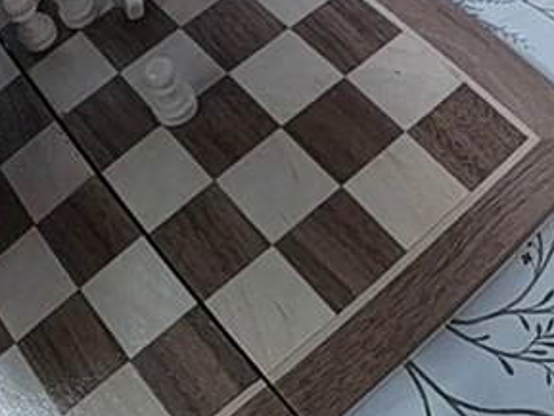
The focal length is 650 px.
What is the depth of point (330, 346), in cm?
19.2
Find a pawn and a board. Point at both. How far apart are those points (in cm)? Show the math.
Pawn: at (171, 96), depth ≈ 22.6 cm
Board: at (137, 303), depth ≈ 20.4 cm
Offset across the image ≈ 6.9 cm
Depth offset = 22.6 − 20.4 = 2.2 cm
Distance = √(offset across the image² + depth offset²) = √(6.9² + 2.2²) = 7.2 cm
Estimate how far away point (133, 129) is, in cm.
22.9
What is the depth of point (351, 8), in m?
0.242
